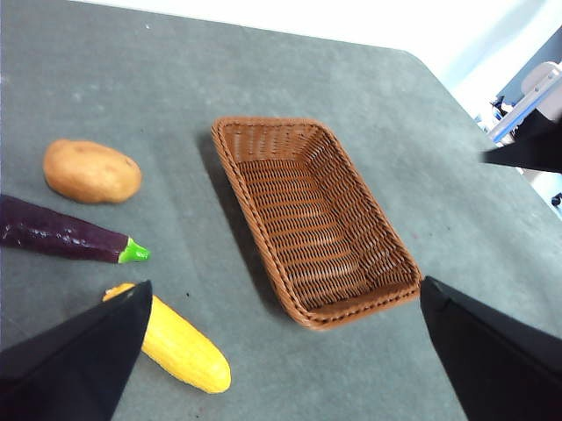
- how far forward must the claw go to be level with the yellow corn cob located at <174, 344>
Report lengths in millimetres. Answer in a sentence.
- Only counting the approach direction, the yellow corn cob located at <174, 344> is forward of the fingertip plane by 167 mm.
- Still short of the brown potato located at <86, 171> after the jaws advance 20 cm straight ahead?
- yes
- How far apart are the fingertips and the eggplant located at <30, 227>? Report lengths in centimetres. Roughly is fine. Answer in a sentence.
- The eggplant located at <30, 227> sits 32 cm from the gripper's fingertips.
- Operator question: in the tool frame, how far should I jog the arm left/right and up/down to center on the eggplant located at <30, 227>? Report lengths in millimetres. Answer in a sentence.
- The in-plane displacement from the gripper axis to the eggplant located at <30, 227> amounts to 230 mm to the left and 68 mm down.
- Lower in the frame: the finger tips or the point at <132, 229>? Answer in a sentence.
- In the frame, the finger tips appear lower than the point at <132, 229>.
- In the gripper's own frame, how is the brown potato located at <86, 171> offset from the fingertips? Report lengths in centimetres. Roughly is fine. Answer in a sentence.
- In the end effector's own frame, reaching the brown potato located at <86, 171> takes a move of 20 cm to the left, 3 cm down and 27 cm forward.
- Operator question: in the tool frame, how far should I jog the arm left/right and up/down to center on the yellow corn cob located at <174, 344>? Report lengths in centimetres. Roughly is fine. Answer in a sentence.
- Aligning the claw with the yellow corn cob located at <174, 344> in gripper coordinates takes 10 cm to the left and 16 cm down.
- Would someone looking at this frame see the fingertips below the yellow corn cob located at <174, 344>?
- No.
